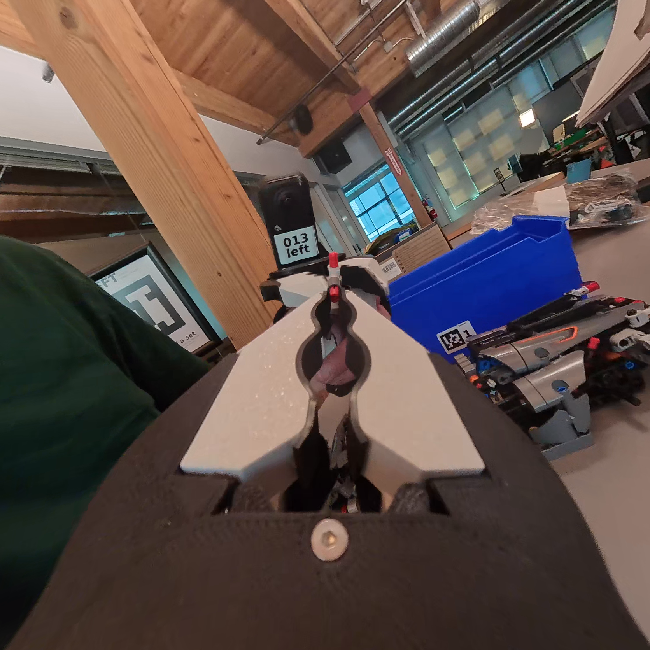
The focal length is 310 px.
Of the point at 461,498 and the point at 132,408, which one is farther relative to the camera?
the point at 132,408

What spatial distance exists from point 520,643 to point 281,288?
194mm

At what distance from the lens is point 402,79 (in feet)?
15.742

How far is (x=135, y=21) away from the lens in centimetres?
74.7

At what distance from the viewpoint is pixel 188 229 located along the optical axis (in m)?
0.736

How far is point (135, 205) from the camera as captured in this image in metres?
3.301

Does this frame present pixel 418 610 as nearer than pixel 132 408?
Yes

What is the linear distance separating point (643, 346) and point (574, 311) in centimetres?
4.4

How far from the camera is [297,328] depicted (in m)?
0.106

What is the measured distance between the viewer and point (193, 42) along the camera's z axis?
2.950m

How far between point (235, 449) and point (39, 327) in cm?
32.4

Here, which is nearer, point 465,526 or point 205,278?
point 465,526

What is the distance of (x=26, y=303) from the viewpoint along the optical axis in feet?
0.960

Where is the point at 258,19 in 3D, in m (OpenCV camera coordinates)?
(-0.654, -3.010, 3.084)

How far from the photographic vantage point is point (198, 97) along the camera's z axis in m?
3.261

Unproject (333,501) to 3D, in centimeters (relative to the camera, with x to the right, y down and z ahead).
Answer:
(0.7, 13.5, 24.1)

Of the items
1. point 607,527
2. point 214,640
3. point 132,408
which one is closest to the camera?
point 214,640

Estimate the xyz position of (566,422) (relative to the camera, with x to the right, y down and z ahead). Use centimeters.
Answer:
(14.9, 5.9, 18.9)

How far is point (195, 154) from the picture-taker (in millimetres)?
728

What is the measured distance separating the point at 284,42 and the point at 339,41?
83.0cm

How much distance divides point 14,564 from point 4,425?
0.299 ft

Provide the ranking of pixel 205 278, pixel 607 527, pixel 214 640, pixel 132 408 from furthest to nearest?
pixel 205 278 → pixel 132 408 → pixel 607 527 → pixel 214 640

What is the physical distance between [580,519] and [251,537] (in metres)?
0.057
